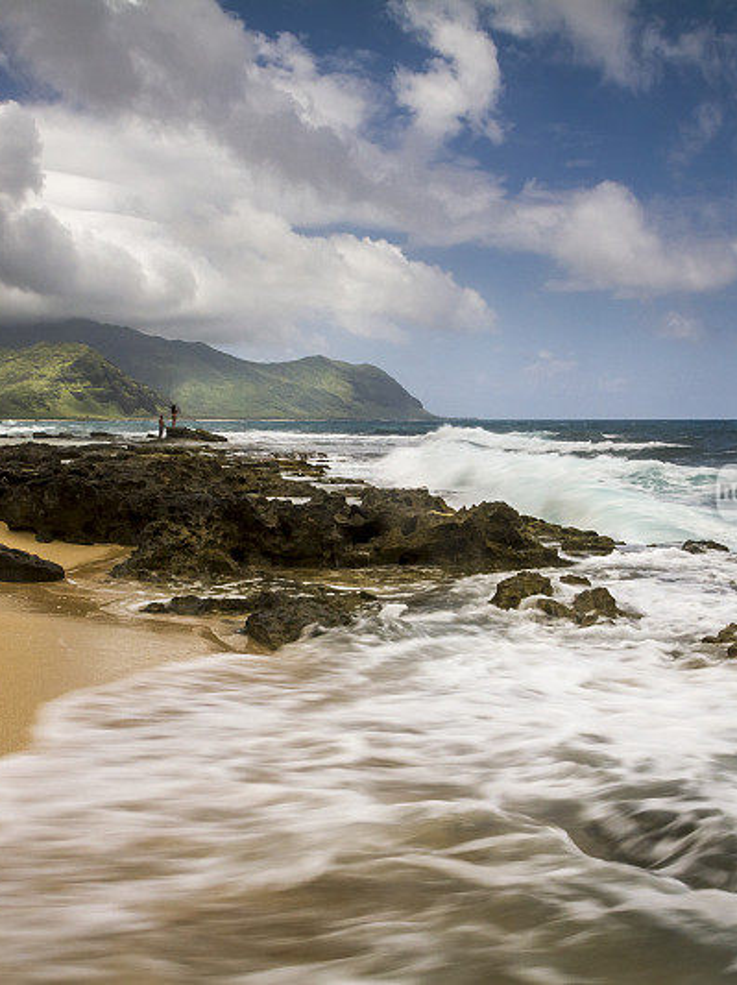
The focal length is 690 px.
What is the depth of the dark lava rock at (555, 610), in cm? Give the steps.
Endpoints: (531, 605), (575, 617)
Real size ~ 37.4 cm
Apparent size = sqrt((575 - 531)**2 + (617 - 605)**2) = 46 px
Distance = focal length * real size / apparent size = 690 * 37.4 / 46 = 561.0 cm
